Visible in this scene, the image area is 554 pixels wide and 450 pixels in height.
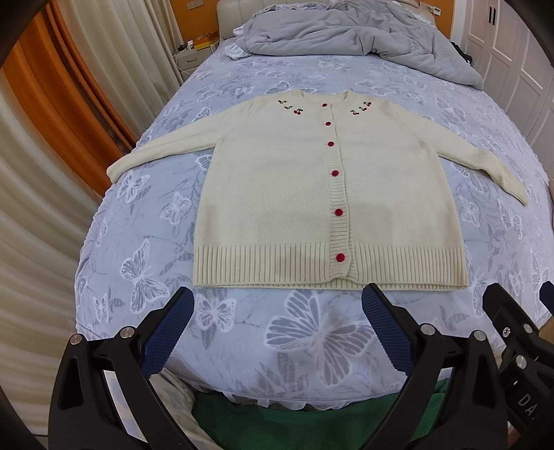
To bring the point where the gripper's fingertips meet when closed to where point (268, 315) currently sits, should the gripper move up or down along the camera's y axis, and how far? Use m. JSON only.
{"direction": "down", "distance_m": 0.093}

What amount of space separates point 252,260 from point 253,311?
3.06 inches

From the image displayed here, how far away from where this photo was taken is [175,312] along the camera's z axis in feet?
0.286

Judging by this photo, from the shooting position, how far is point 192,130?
513mm

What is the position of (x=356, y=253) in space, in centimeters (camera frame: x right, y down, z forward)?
(11.9, 4.3, 29.9)

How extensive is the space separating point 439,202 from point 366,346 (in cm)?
29.6

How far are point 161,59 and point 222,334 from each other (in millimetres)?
1967

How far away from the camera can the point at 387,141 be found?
41.9 centimetres

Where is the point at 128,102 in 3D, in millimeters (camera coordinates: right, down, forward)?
(-995, -819, 997)

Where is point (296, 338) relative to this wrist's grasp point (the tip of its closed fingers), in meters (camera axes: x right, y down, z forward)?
(0.027, 0.121, 0.133)

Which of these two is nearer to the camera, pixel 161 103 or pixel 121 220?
pixel 121 220

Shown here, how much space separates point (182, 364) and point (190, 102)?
75.5cm

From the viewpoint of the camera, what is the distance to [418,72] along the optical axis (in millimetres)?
652

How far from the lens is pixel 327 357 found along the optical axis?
24.5 centimetres

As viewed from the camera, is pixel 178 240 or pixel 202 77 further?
pixel 202 77

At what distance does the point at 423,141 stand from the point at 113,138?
1.470m

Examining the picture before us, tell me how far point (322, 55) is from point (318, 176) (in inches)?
31.97

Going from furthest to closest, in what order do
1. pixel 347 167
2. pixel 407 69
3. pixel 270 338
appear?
pixel 407 69 > pixel 347 167 > pixel 270 338

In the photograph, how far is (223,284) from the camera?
1.012 feet

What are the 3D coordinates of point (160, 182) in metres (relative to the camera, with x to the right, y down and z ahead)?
(-0.270, -0.099, 0.437)

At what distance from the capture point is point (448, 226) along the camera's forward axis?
29.1 centimetres

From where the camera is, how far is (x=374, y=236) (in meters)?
0.306

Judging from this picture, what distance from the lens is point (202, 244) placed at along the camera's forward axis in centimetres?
33.8

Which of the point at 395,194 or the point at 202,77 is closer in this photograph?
the point at 395,194

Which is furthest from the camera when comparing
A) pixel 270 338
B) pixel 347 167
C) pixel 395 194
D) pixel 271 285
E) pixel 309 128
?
pixel 309 128

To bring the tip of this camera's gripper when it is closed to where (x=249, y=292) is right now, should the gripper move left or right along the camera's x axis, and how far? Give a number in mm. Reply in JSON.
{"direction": "left", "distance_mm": 40}

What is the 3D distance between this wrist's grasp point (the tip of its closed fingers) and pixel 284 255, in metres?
0.185
